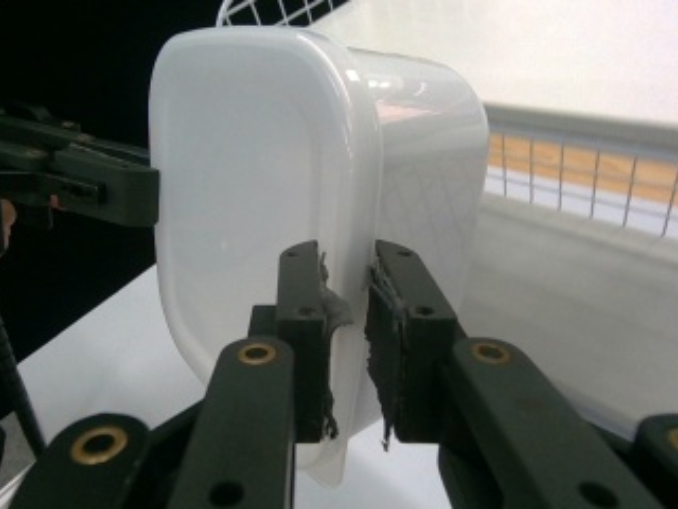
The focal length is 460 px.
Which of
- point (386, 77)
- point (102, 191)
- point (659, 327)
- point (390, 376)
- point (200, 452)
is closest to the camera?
point (200, 452)

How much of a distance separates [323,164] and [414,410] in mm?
60

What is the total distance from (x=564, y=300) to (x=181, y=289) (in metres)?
0.28

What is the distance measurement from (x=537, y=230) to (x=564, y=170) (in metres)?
0.06

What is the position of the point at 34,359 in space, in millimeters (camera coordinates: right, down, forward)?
(-331, 114, 476)

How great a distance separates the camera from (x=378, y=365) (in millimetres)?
92

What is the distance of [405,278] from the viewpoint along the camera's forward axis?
0.296ft

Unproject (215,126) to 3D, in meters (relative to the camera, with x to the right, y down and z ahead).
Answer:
(-0.043, -0.044, 0.155)

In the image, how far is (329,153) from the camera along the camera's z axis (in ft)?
0.35

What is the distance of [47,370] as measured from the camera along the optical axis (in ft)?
1.50

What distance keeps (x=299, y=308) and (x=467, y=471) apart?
1.39 inches

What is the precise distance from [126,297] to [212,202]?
15.82 inches

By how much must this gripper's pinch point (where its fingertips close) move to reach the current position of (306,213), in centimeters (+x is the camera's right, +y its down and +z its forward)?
(-1.0, -1.8, 1.2)

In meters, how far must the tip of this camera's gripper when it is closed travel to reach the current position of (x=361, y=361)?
0.02

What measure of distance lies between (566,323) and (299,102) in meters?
0.29

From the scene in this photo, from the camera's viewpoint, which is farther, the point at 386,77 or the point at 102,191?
the point at 102,191

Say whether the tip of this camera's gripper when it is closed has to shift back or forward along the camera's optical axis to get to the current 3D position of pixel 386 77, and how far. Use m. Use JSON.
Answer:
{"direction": "forward", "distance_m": 0.026}

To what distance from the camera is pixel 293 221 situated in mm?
133

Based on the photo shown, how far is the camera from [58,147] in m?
0.19

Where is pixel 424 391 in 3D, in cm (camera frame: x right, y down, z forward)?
(1.4, 2.3, 7.9)

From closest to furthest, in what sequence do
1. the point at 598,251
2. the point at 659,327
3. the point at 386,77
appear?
the point at 386,77, the point at 659,327, the point at 598,251

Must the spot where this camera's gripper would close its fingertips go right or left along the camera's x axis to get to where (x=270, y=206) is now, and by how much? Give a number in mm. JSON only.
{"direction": "left", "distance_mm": 22}

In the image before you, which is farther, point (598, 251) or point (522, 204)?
point (522, 204)

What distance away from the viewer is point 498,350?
72 millimetres

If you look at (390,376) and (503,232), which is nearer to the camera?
(390,376)

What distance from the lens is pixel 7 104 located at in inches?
7.94

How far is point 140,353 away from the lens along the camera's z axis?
44.1cm
